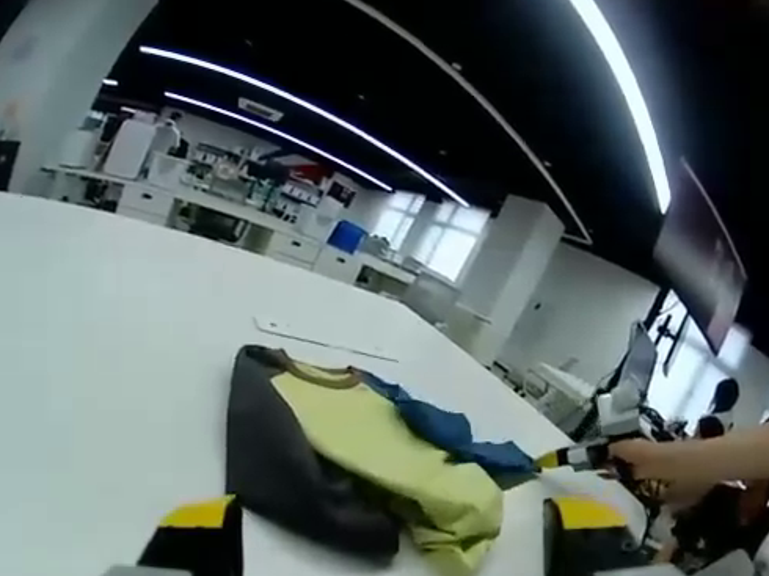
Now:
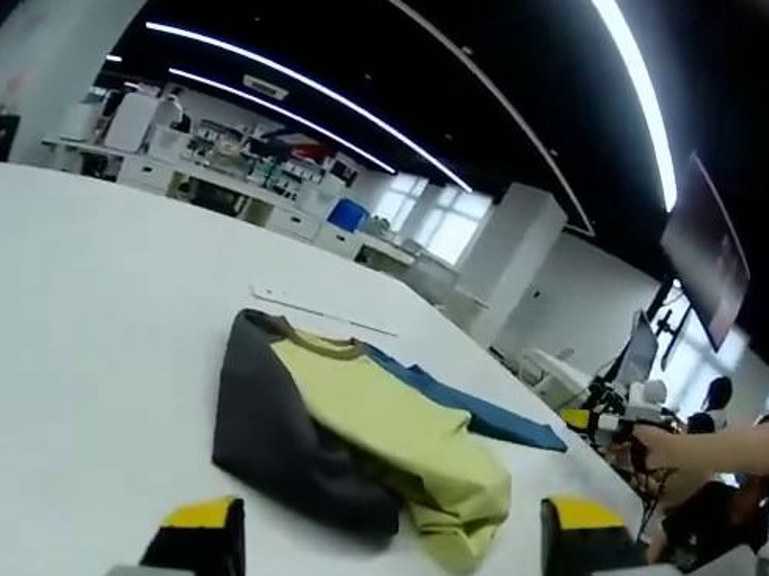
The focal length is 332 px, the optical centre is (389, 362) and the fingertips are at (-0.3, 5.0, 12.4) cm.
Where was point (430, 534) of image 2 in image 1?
[429, 551]
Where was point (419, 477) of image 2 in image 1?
[416, 501]
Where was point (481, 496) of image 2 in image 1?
[473, 515]
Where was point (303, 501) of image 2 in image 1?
[309, 527]
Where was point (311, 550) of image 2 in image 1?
[316, 571]
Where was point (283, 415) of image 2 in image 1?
[287, 448]
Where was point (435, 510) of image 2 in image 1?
[433, 530]
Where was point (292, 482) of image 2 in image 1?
[300, 511]
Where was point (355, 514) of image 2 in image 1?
[359, 537]
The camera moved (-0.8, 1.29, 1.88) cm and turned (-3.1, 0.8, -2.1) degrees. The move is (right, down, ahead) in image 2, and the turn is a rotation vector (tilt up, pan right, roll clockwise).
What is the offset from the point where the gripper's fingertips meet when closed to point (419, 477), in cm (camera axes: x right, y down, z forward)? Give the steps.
Match in image 1: (416, 501)
Lens distortion: small
With the camera's turn undone = (416, 501) rotated by (3.1, -0.8, 2.1) degrees = (406, 481)
Shift in x = 406 - 419 = -13 px
Pixels from centre = 406 - 389 = 17 px
Depth = (focal length · move right - pixels from centre · move ahead) / shift = (332 · (-0.8) - 17 · 1.88) / (-13) = (-265.6 - 31.96) / (-13) = -297.56 / (-13) = 22.9 cm
Right of the camera ≈ 2.2 cm
Down from the camera ≈ 8.3 cm
From the fingertips = (right, down, depth) - fingertips = (2.2, 8.3, 22.9) - (-0.3, 5.0, 12.4) = (2.5, 3.3, 10.5) cm
Between the fingers? no
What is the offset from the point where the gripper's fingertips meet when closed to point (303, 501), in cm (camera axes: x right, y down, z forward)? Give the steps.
Match in image 1: (309, 527)
Lens distortion: too large to triangulate
Depth by eye ≈ 19.0 cm
Right of the camera ≈ -5.4 cm
Down from the camera ≈ 8.7 cm
From the fingertips = (right, down, depth) - fingertips = (-5.4, 8.7, 19.0) - (-0.3, 5.0, 12.4) = (-5.1, 3.7, 6.6) cm
Between the fingers? no
